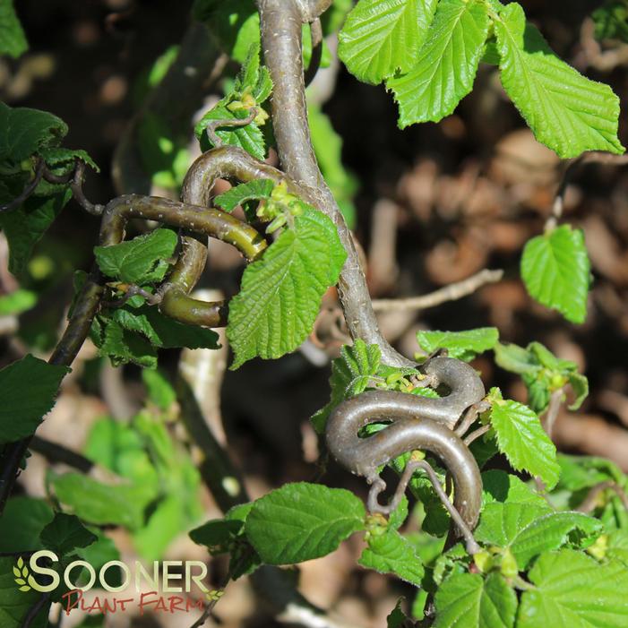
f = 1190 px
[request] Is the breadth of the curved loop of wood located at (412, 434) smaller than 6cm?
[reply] yes
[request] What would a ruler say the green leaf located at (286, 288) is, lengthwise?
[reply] 5.1cm
